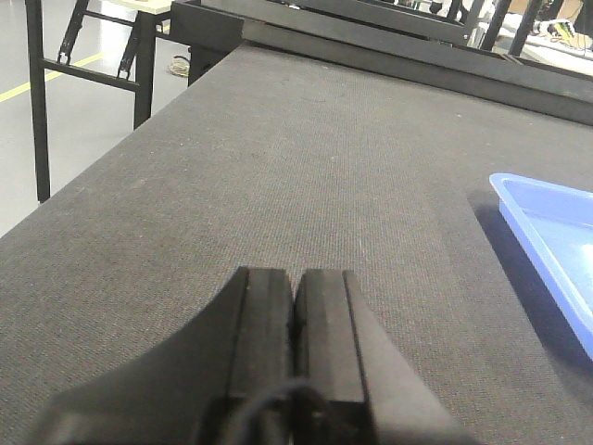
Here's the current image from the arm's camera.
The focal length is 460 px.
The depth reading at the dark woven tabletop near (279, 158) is 50.4 centimeters.
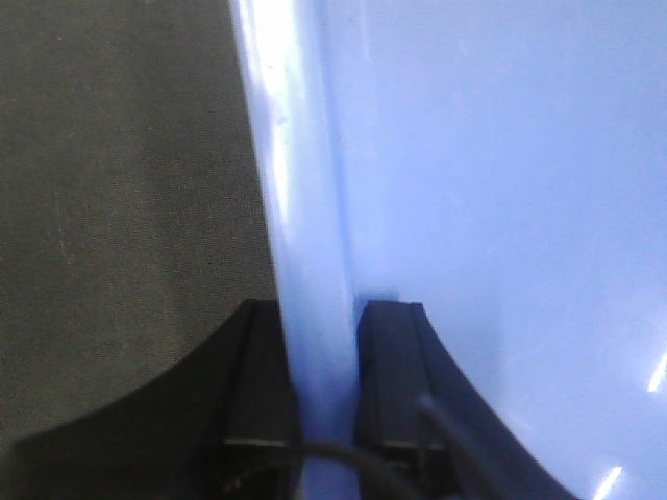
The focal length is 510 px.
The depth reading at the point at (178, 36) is 39.1 centimeters.
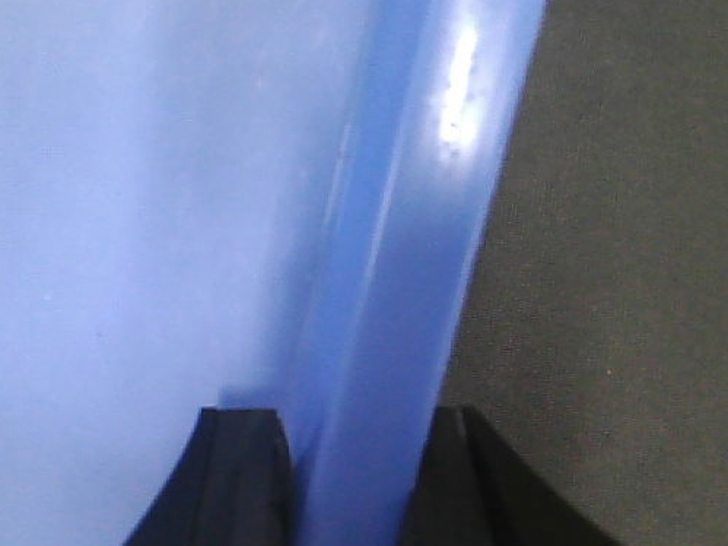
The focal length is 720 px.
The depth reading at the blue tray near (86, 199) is 12.7 centimeters.
